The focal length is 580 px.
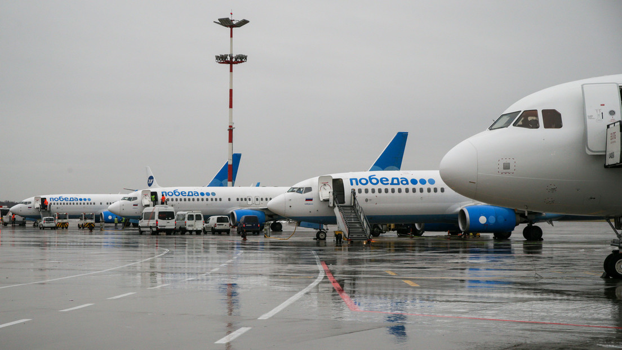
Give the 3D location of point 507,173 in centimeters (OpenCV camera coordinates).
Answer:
(468, -3, 1388)

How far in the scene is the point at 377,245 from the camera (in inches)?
1157

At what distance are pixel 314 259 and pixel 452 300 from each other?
33.0 ft

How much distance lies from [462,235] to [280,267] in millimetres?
23610

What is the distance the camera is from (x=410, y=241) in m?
33.8

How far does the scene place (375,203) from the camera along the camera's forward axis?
33.9m

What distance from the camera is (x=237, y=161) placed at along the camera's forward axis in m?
74.1

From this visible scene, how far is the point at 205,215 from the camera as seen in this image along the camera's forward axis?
54.8 m

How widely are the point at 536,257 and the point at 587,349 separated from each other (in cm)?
1528

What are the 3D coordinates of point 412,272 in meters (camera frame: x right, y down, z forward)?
(2.81, 2.70, 16.20)

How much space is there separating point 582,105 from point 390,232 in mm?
37942

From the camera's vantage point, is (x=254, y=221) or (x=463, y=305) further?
(x=254, y=221)

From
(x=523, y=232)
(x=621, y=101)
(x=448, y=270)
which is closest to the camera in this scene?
(x=621, y=101)

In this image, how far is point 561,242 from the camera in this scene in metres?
31.4

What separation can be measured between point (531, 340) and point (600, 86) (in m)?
8.53

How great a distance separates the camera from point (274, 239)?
3762cm

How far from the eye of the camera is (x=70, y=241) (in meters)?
34.5

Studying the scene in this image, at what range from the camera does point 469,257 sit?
21.4 metres

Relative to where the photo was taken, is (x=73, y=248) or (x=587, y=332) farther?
(x=73, y=248)

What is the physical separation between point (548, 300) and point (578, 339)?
346cm

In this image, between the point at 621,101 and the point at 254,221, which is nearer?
the point at 621,101

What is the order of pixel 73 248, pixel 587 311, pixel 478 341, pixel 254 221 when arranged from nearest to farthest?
pixel 478 341, pixel 587 311, pixel 73 248, pixel 254 221

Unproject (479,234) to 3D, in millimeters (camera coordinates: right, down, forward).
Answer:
(12289, 4370, 42500)
